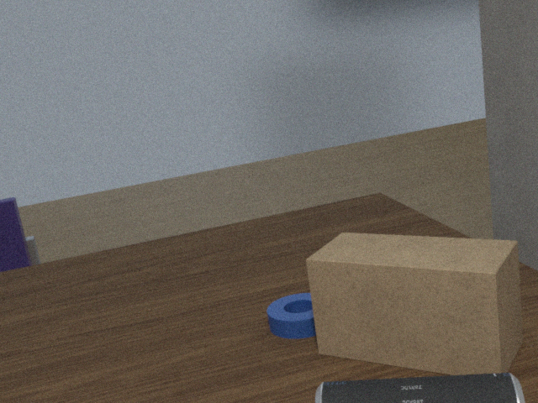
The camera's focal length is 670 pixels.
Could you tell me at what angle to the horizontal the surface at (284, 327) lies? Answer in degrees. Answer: about 90 deg
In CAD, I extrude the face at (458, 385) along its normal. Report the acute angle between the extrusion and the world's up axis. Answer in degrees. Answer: about 10 deg
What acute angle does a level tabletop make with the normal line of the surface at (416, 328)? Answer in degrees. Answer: about 0 deg
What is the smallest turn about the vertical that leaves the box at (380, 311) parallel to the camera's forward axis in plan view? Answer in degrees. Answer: about 56 deg
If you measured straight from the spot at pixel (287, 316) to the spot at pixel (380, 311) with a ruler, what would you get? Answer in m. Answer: about 0.121 meters
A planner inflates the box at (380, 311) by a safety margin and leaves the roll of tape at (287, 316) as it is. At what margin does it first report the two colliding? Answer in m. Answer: about 0.014 meters
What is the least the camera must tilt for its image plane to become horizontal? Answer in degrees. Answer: about 75 deg
